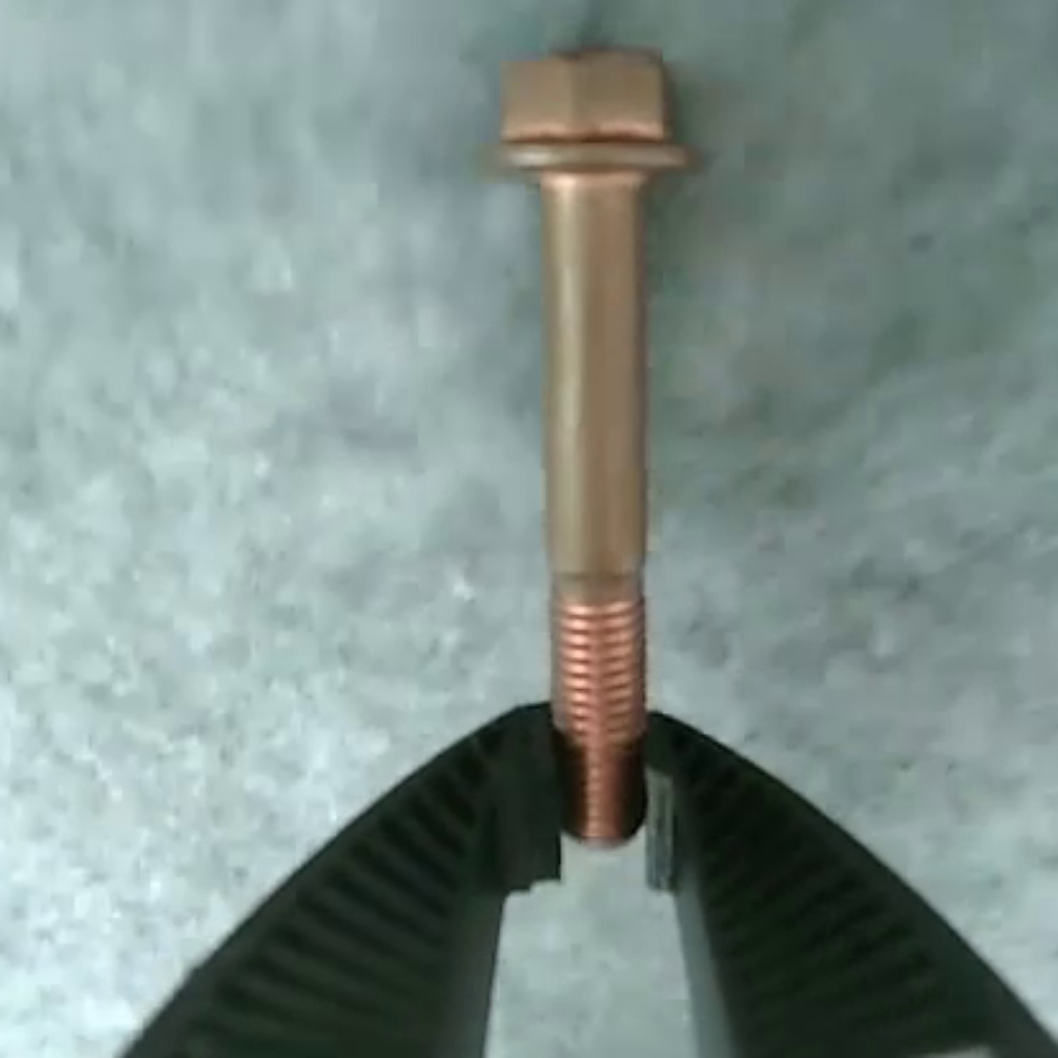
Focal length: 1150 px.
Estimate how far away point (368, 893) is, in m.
0.10
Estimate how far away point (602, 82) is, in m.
0.10
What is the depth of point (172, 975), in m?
0.20
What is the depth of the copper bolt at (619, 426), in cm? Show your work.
Real size ~ 6.6 cm
Opposite edges: (585, 51), (646, 724)
Size in the image = sqrt((646 - 585)**2 + (724 - 51)**2) = 676 px
Depth = focal length * real size / size in the image = 1150 * 6.6 / 676 = 11.2 cm
